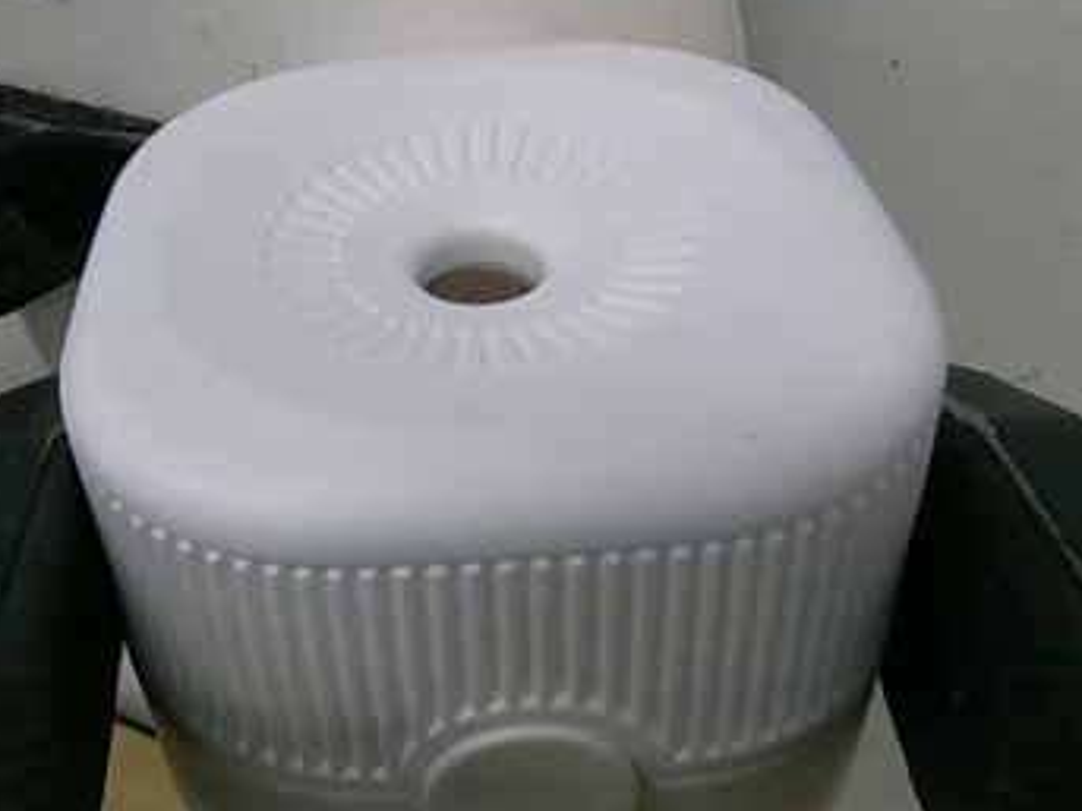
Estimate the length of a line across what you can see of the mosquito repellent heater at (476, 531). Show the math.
Actual size ≈ 4.9 cm
Edge pixels: (99, 531), (910, 531)
Size in the image = 910 - 99 = 811 px
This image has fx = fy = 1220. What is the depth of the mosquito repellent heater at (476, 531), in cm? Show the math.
Distance from the camera = focal length · actual size / size in the image = 1220 · 4.9 / 811 = 7.4 cm
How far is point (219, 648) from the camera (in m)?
0.071
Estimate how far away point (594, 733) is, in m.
0.071
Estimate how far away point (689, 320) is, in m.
0.077
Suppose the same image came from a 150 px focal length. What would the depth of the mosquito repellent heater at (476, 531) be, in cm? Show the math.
Distance from the camera = focal length · actual size / size in the image = 150 · 4.9 / 811 = 0.9 cm
